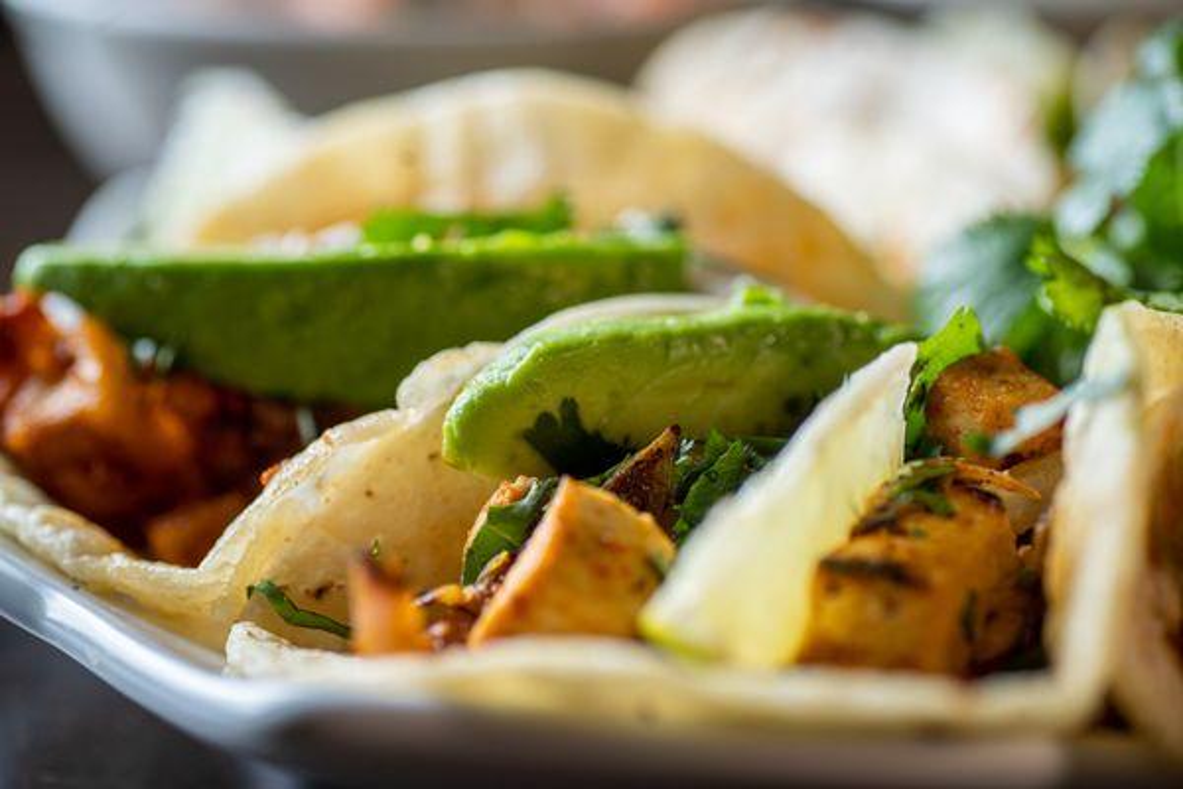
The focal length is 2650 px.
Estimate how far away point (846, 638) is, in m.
0.269
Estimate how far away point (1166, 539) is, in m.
0.289
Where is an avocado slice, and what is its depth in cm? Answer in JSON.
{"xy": [346, 304], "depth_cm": 36.9}
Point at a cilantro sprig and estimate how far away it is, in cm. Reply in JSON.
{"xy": [931, 369], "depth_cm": 31.6}
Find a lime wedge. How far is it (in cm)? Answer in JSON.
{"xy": [783, 529], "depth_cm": 26.7}
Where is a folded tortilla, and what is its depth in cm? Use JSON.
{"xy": [527, 170], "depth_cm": 44.5}
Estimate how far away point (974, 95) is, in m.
0.566
